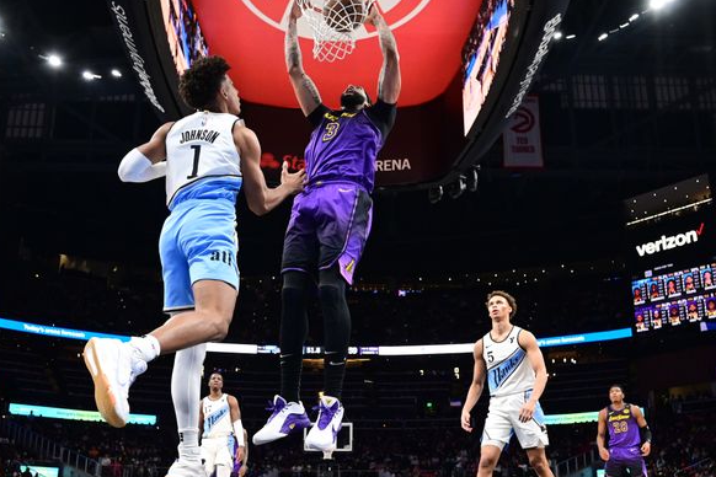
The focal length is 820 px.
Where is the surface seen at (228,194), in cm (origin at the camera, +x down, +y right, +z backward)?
(-24, -72, -452)

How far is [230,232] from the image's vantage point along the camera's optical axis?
4402 millimetres

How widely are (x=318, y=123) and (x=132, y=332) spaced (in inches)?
1235

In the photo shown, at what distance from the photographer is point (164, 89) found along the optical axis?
19.9 ft

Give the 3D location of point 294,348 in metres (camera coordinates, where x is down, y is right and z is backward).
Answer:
(0.68, -0.39, -5.09)

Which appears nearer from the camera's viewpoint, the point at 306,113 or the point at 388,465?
the point at 306,113

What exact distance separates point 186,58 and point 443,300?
114 feet

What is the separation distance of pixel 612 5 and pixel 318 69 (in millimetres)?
16376

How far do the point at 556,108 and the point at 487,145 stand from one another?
21983 mm

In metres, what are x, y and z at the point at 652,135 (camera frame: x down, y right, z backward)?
(-3.67, 10.51, -29.36)

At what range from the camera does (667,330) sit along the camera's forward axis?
27041 mm

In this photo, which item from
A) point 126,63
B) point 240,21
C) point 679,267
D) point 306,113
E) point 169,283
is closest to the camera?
point 169,283

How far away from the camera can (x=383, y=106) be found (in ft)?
18.7

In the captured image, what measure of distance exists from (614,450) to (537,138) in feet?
33.3

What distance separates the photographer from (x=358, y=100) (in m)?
5.64

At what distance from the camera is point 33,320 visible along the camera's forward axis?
32532 mm

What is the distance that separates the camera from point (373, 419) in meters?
37.0

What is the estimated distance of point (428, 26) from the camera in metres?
7.58

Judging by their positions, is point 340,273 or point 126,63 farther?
point 126,63

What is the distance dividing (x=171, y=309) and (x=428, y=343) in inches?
1343

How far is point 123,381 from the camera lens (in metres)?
3.77

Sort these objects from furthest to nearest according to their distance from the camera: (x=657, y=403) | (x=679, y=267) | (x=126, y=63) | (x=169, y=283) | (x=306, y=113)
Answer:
1. (x=657, y=403)
2. (x=679, y=267)
3. (x=126, y=63)
4. (x=306, y=113)
5. (x=169, y=283)

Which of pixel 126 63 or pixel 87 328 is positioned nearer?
pixel 126 63
